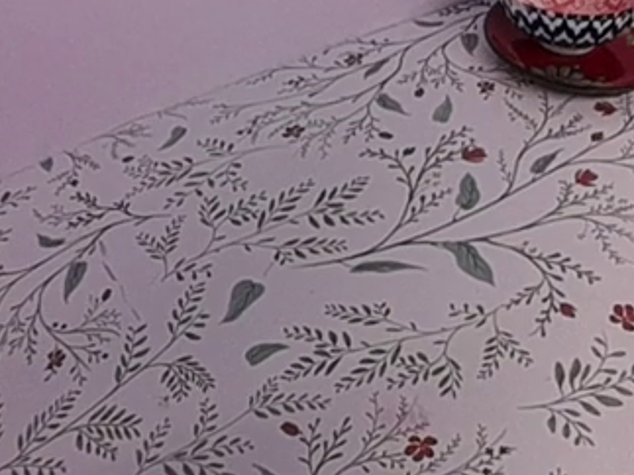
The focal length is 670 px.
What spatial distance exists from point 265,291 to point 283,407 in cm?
7.5

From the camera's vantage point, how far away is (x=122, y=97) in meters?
0.496

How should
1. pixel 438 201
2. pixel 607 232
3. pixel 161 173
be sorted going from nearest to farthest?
pixel 607 232 → pixel 438 201 → pixel 161 173

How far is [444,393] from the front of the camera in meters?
0.316

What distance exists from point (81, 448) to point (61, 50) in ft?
0.916

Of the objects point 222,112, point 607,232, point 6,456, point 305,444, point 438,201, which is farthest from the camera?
point 222,112

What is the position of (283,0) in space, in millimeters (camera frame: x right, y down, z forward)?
(-28, -181, 493)

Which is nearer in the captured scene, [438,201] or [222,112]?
[438,201]

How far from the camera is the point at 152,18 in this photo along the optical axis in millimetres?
463

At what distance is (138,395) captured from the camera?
346 mm

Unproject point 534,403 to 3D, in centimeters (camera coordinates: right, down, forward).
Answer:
(10.3, 8.0, 30.2)

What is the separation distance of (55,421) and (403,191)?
0.246 meters

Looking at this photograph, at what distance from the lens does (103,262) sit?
0.415m

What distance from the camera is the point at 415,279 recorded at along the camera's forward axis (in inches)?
14.34

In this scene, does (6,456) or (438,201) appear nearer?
(6,456)

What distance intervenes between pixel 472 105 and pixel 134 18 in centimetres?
25.1

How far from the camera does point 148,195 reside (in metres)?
0.449

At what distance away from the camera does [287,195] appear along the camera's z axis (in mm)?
426

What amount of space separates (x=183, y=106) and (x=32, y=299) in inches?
7.58

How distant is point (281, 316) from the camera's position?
0.364 meters

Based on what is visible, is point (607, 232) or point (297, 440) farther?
point (607, 232)

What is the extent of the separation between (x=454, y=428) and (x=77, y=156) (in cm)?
34.9

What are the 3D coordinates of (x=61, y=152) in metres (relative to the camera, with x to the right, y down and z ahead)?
(-0.203, -0.066, 0.503)
